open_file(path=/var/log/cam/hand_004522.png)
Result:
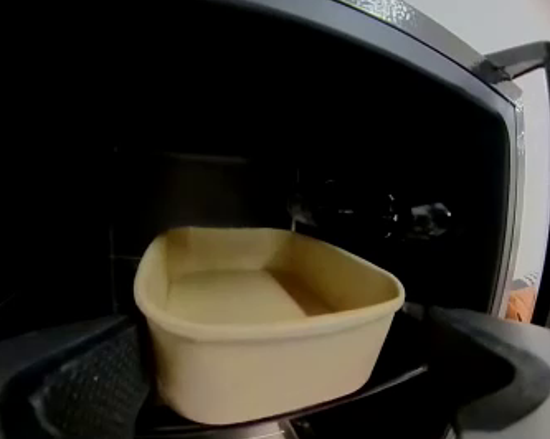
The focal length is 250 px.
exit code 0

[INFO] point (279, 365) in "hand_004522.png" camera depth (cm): 8
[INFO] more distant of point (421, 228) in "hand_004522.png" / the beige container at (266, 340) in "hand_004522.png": point (421, 228) in "hand_004522.png"
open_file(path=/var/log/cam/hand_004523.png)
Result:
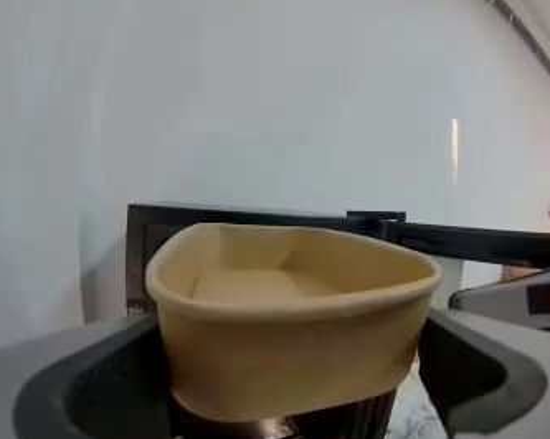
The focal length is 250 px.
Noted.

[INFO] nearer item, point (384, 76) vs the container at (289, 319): container at (289, 319)
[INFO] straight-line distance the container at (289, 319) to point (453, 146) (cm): 125
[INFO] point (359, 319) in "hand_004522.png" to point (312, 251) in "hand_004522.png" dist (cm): 9
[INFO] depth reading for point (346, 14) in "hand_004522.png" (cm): 7
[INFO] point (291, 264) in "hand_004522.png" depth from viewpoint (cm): 20
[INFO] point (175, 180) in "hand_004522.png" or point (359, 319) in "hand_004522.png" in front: point (359, 319) in "hand_004522.png"
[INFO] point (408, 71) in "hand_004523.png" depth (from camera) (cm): 83
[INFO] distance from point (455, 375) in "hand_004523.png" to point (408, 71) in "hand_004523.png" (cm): 112
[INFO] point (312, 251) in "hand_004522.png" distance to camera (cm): 18
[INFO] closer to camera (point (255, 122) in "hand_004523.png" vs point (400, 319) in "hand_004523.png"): point (400, 319) in "hand_004523.png"
